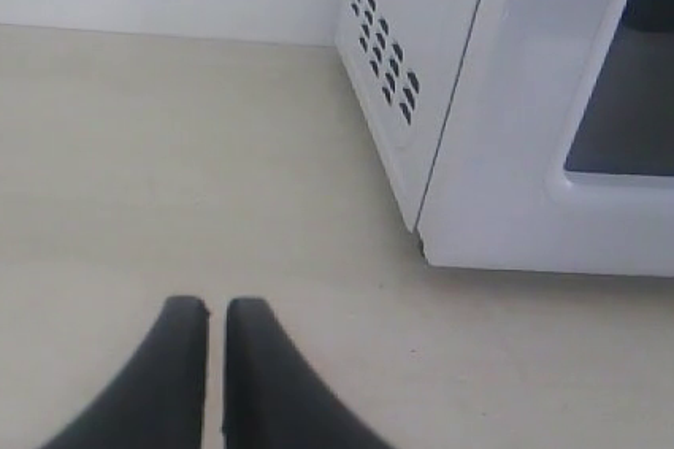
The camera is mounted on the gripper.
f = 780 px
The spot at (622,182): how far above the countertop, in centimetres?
7.1
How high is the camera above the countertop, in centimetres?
27.0
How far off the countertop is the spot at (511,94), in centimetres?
11.7
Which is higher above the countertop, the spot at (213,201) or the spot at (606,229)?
spot at (606,229)
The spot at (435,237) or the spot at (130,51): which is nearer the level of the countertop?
spot at (130,51)
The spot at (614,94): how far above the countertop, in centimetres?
11.8
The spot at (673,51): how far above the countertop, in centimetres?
14.0
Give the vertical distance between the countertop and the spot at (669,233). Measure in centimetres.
4.5
